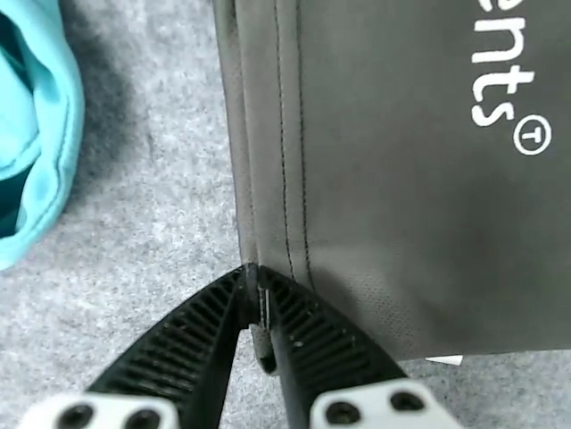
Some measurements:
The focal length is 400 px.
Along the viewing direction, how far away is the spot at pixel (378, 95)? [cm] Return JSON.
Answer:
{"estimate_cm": 11.8}
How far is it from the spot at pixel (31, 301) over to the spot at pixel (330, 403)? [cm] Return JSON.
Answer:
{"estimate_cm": 12.9}
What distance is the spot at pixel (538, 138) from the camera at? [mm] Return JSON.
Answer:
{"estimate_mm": 121}
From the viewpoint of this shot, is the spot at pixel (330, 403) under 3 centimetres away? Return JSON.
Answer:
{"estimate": false}
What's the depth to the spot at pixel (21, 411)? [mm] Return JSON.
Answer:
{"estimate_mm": 171}
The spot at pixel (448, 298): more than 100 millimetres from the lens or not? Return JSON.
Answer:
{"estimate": true}
